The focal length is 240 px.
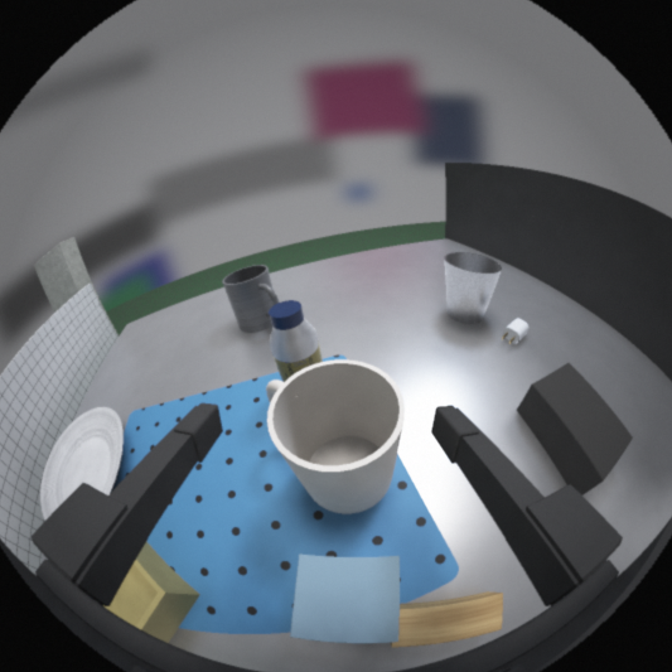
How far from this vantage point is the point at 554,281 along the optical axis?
0.398m

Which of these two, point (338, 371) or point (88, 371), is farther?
point (88, 371)

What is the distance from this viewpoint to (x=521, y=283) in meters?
0.432

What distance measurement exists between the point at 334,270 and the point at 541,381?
1.562ft

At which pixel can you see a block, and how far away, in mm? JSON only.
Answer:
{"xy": [347, 598], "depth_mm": 72}

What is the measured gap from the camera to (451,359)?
28.1 cm

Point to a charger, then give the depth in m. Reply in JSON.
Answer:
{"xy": [516, 330], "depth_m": 0.275}

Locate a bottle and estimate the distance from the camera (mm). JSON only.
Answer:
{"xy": [293, 339], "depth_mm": 210}

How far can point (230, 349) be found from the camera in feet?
1.157

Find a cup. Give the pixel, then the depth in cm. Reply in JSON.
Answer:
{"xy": [469, 285], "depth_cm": 29.2}

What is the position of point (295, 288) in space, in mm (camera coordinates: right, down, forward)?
(-85, -101, 503)

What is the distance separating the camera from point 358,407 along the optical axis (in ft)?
0.598

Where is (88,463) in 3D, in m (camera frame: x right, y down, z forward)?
(-0.336, 0.172, 0.173)

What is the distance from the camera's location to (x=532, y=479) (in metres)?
0.141

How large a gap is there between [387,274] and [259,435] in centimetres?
41.5

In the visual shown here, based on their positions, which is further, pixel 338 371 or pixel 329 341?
pixel 329 341

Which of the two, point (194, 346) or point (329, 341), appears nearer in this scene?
point (329, 341)

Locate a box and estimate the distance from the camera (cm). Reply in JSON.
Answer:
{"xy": [571, 428], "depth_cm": 13.0}

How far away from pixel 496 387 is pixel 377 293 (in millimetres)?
272

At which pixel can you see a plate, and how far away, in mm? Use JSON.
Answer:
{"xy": [95, 451], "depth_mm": 190}

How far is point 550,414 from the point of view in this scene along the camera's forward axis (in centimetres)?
15.4

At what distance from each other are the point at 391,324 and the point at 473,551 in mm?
305

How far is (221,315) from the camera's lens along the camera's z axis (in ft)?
1.474
